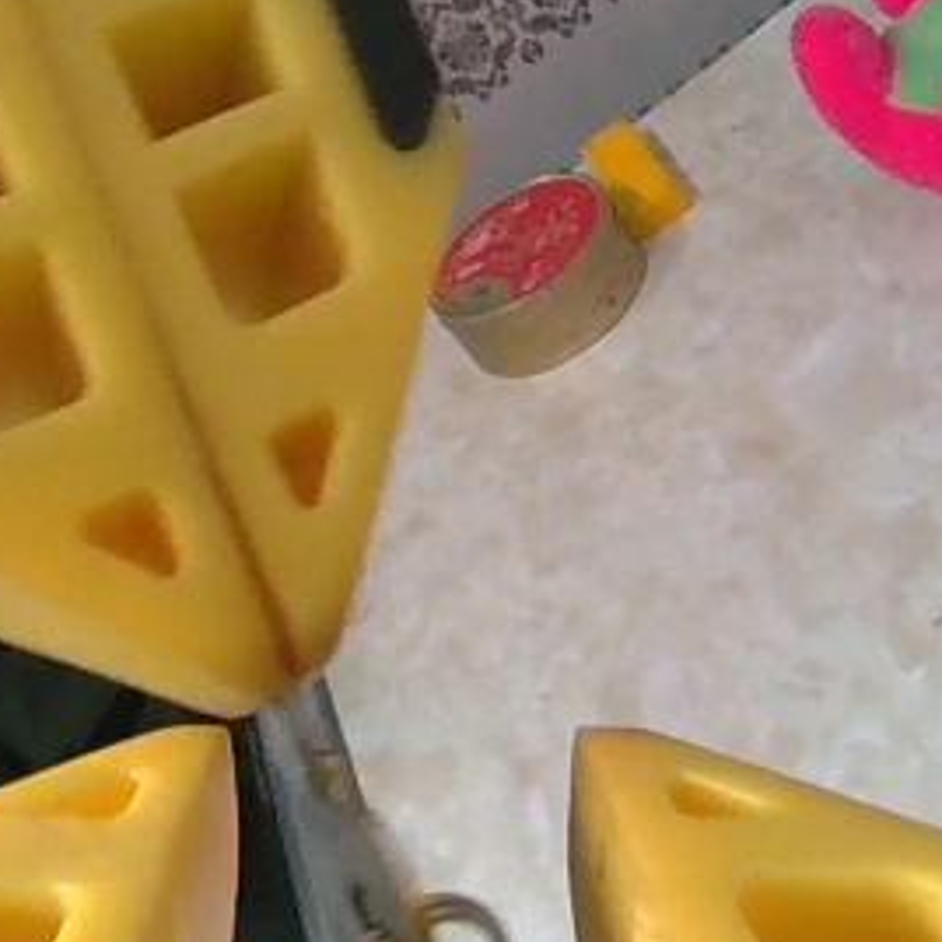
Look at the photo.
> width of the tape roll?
3.6in
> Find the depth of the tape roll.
24.2in
